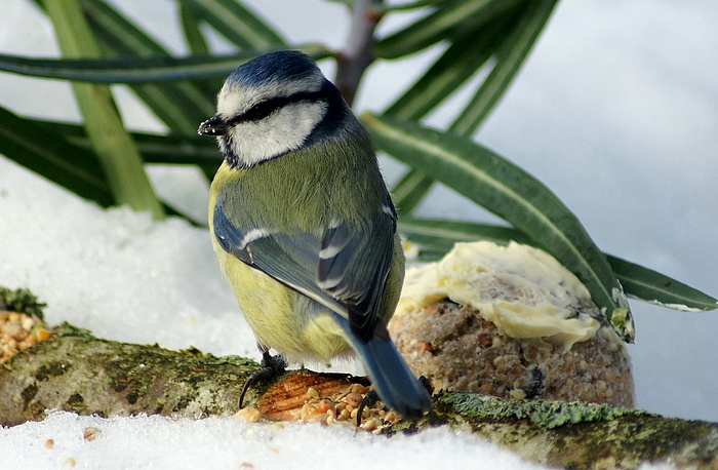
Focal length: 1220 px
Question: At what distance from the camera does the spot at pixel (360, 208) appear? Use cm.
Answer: 28.4 cm.

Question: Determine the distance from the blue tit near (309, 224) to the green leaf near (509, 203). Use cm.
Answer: 9.2 cm.

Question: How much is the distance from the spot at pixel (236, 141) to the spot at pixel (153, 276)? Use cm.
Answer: 11.4 cm.

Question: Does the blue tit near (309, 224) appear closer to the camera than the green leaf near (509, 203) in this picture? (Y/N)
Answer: Y.

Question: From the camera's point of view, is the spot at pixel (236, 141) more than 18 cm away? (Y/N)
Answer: Y.

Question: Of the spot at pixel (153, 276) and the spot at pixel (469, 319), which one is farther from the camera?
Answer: The spot at pixel (153, 276).

